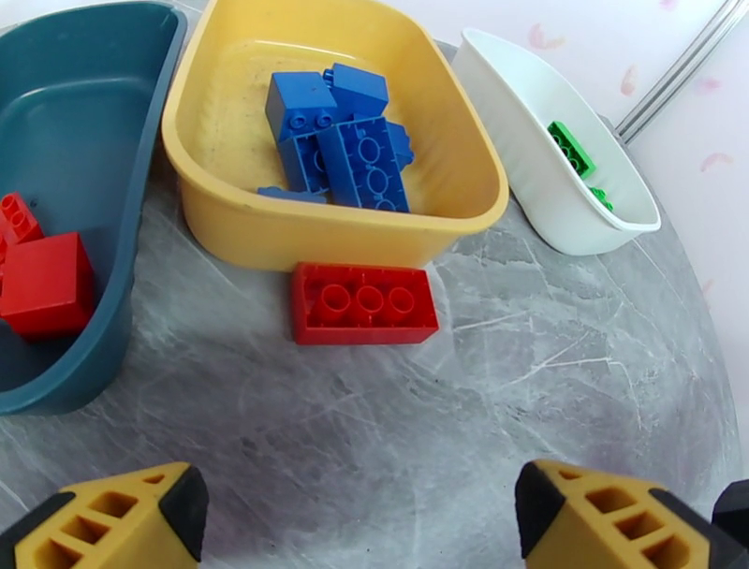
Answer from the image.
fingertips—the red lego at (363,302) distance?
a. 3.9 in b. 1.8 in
a. 3.9 in
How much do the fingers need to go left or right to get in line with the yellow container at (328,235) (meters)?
left: 0.016 m
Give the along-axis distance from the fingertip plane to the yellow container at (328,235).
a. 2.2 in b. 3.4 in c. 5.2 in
b. 3.4 in
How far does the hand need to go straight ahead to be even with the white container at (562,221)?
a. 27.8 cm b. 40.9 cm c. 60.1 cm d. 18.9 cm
d. 18.9 cm
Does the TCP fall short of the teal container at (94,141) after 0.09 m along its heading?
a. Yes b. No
a. Yes
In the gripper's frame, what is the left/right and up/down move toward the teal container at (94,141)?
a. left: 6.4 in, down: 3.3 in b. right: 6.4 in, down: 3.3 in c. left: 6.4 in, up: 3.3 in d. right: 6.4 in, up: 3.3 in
c. left: 6.4 in, up: 3.3 in
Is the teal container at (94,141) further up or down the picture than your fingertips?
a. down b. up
b. up
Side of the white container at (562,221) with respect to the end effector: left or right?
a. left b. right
b. right
